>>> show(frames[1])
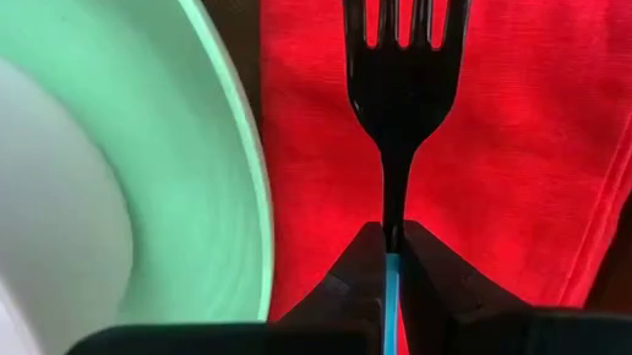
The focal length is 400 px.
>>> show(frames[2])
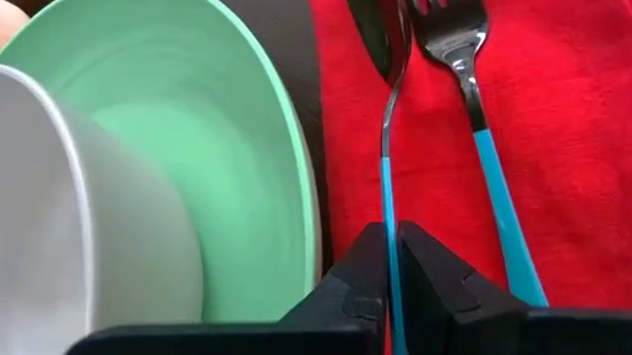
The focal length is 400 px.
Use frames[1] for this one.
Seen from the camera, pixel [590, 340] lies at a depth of 3.3 cm.
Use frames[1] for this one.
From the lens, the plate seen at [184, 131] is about 14.6 cm away.
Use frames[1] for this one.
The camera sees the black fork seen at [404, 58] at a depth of 8.8 cm.
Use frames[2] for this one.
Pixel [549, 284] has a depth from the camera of 11.1 cm.
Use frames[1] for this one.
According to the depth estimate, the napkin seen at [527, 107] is 10.8 cm from the camera.
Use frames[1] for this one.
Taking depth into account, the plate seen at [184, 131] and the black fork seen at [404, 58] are 8.9 cm apart.
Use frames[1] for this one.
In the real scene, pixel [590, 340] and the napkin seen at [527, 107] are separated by 9.1 cm, point to point.
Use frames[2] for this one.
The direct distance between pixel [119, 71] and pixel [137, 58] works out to 1.6 cm.
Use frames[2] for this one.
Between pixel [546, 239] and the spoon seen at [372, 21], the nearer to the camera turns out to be pixel [546, 239].
